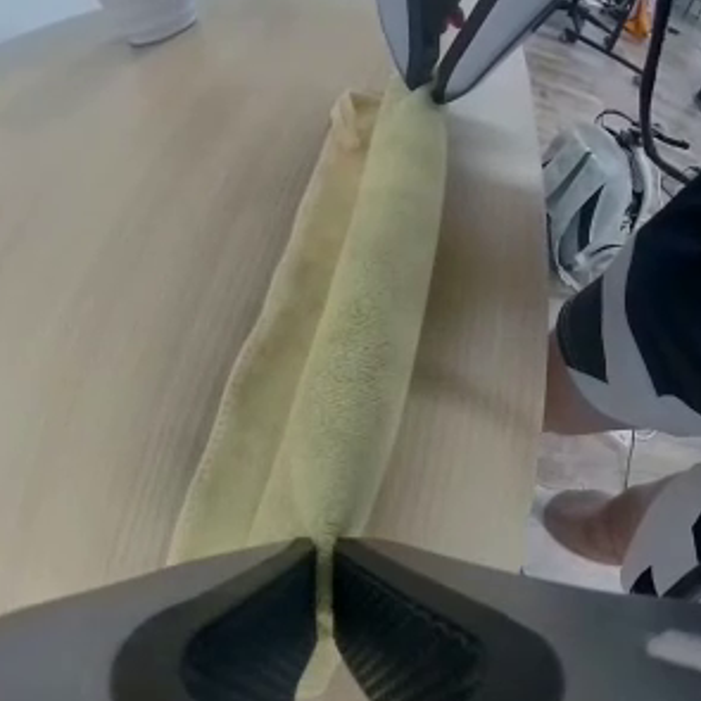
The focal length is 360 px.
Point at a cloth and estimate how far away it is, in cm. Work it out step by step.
Pixel: (253, 466)
Opposite edges: (238, 357), (403, 401)
Size in the image = √((403 − 238)² + (401 − 357)²) = 171 px
True size ≈ 6.9 cm
Depth = focal length × true size ÷ size in the image = 360 × 6.9 ÷ 171 = 14.5 cm
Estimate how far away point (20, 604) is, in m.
0.120
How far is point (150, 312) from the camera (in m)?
0.160
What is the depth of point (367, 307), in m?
0.139
